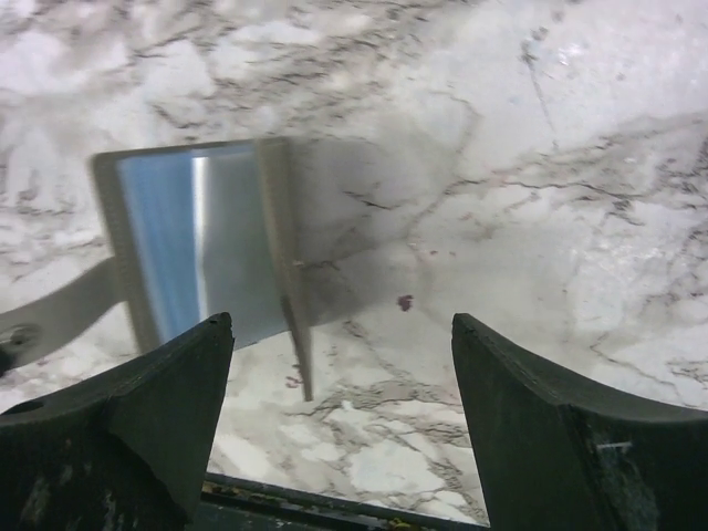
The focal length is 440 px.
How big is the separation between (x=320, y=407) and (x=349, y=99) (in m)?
0.173

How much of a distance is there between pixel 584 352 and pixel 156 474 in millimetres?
185

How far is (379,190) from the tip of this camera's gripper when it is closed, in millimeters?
82

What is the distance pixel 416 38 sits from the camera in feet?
0.594

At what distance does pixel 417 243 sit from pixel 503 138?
0.060 m

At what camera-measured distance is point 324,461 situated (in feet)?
0.894

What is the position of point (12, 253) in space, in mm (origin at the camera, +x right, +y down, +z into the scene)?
(-242, -10, 301)

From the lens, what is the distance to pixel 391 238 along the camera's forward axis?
0.697 ft

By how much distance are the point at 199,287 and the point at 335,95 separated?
10.7cm

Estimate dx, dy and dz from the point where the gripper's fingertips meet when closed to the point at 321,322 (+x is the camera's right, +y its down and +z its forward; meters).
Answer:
(-0.014, 0.010, 0.091)

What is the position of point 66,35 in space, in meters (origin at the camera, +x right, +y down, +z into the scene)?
(-0.157, -0.126, 0.232)

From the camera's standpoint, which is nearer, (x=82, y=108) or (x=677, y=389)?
(x=677, y=389)

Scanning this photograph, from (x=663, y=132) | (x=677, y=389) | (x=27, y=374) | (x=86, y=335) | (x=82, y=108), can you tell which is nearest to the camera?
(x=663, y=132)

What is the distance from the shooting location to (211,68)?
0.213 metres

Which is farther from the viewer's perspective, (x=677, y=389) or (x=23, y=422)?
(x=677, y=389)

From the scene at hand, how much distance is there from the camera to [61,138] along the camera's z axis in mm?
255

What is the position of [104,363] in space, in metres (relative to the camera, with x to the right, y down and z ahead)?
(-0.181, 0.068, 0.308)

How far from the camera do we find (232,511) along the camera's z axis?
1.043 ft

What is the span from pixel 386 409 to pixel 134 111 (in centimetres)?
21.6

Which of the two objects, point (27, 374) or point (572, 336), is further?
point (27, 374)

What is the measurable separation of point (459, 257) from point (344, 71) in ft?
0.328

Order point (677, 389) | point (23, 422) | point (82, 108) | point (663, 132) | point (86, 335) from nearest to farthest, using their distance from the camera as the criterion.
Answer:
point (23, 422)
point (663, 132)
point (677, 389)
point (82, 108)
point (86, 335)

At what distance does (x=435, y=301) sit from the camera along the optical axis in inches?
8.50

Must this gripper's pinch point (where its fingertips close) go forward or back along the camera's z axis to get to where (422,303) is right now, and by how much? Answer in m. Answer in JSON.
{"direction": "forward", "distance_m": 0.069}

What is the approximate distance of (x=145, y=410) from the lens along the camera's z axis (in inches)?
3.51

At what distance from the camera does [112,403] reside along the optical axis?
7.8 centimetres

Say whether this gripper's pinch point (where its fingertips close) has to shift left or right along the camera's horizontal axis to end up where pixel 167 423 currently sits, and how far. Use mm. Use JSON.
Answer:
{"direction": "left", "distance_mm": 38}
